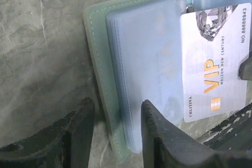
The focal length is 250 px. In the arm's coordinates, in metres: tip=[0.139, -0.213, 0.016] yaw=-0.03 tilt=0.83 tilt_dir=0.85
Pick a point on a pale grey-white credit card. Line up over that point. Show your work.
Pale grey-white credit card: at (214, 64)
Going straight down, the gripper lands at: (112, 99)
Error right in the image ≈ 0.079 m
Error up in the image ≈ 0.014 m
Image right, in the arm's axes = (cos(yaw), sin(yaw)) = (cos(-0.03), sin(-0.03)) = (1.000, -0.030)
Image up, in the arm's axes = (-sin(yaw), cos(yaw)) = (0.030, 1.000)
Move = error right × image right + error up × image up = 0.079 × (1.000, -0.030) + 0.014 × (0.030, 1.000) = (0.079, 0.012) m
New position = tip + move = (0.139, -0.213) + (0.079, 0.012) = (0.218, -0.201) m
Length of the move = √(0.079² + 0.012²) = 0.080 m
Lined up to begin with (within 0.02 m)? 0.080 ≥ 0.02, so no
